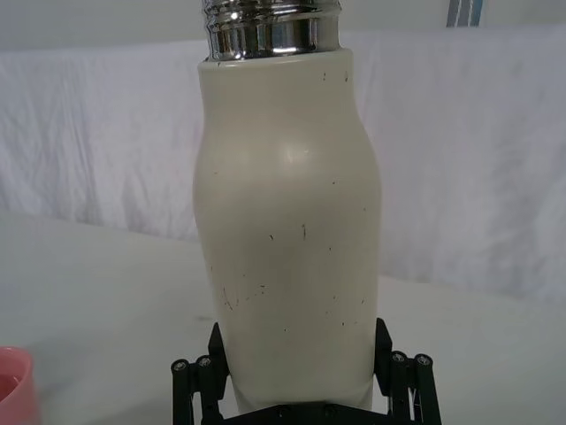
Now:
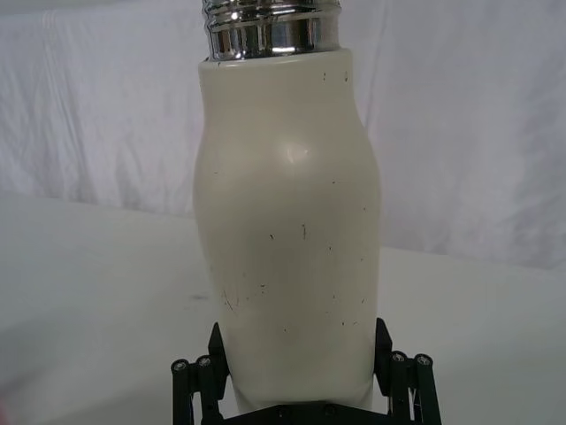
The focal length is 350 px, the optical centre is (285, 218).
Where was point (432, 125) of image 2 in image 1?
[415, 165]
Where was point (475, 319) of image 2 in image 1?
[449, 344]
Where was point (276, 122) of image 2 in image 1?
moved
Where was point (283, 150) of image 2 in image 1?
moved
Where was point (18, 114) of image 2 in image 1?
[32, 140]
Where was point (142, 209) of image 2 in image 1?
[146, 232]
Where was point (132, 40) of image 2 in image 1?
[145, 78]
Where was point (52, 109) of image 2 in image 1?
[66, 136]
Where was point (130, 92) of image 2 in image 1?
[140, 124]
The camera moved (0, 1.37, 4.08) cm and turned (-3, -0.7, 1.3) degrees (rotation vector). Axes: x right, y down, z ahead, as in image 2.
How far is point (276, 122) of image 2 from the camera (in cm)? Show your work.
Match in image 1: it moved, so can't triangulate
Estimated depth ~ 10.0 cm
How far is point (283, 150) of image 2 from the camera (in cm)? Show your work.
Match in image 1: it moved, so can't triangulate
Estimated depth ~ 10.1 cm
